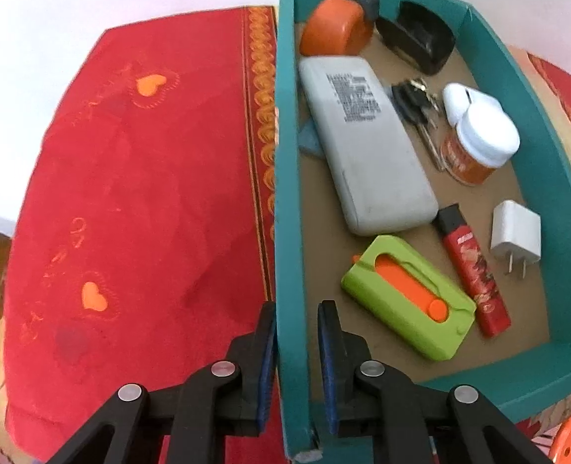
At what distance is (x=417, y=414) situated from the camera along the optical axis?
2.31 inches

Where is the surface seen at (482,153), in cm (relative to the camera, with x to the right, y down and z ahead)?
(11.7, -4.7, 15.1)

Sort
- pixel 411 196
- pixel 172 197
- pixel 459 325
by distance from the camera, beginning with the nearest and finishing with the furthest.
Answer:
pixel 459 325
pixel 411 196
pixel 172 197

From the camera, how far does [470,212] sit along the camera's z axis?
0.570 ft

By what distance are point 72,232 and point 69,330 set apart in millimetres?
63

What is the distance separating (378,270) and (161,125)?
0.17 metres

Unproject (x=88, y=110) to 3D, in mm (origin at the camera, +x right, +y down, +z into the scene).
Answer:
(-165, -101, 202)

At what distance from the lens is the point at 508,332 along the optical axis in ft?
0.48

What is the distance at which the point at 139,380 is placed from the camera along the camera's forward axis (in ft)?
0.45

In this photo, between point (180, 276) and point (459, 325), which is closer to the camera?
point (459, 325)

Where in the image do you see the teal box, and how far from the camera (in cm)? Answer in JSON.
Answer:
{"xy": [287, 245], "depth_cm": 11.0}

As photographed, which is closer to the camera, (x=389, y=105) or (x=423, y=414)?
(x=423, y=414)

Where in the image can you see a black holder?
(417, 37)

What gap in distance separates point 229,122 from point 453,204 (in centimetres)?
15.3

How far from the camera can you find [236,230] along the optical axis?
0.548 feet

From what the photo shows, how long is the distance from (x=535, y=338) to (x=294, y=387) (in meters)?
0.17

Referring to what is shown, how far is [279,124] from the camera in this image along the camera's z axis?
0.424 ft

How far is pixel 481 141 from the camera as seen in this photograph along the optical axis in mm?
145

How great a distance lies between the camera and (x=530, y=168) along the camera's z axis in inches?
6.60
